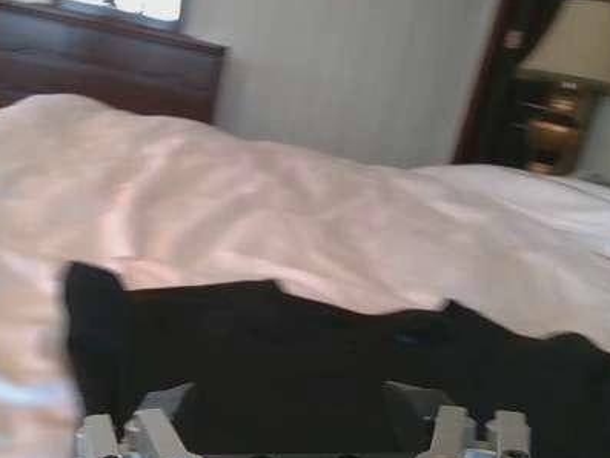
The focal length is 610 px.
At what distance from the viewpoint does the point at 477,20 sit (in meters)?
3.705

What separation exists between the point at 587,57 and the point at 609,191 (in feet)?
4.089

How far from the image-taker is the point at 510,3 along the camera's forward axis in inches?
140.93

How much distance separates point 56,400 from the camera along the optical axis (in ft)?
0.983

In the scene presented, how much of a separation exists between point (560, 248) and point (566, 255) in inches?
1.63

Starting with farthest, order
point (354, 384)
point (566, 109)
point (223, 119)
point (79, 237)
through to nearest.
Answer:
1. point (223, 119)
2. point (566, 109)
3. point (79, 237)
4. point (354, 384)

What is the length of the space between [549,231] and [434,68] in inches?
110.29

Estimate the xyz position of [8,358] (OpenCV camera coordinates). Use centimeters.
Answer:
(-16.4, 7.2, 32.1)

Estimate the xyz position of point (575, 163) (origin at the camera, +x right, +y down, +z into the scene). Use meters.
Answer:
(1.168, -0.279, 2.732)

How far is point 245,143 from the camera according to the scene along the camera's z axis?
4.783ft

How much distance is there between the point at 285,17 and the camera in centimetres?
344.3

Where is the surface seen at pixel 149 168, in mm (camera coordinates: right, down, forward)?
(-229, -89, 886)

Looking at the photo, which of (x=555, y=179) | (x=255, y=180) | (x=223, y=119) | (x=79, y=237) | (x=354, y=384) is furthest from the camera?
(x=223, y=119)

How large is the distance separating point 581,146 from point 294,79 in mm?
1581

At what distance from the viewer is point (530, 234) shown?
1.038m

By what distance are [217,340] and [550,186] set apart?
3.768 feet

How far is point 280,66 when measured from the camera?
3509mm

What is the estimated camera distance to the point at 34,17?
107.52 inches

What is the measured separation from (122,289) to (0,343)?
8.1 centimetres

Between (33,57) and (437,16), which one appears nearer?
(33,57)

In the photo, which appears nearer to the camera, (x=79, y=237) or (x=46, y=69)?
(x=79, y=237)

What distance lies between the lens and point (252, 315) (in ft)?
1.361

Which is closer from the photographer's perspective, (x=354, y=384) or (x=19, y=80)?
(x=354, y=384)
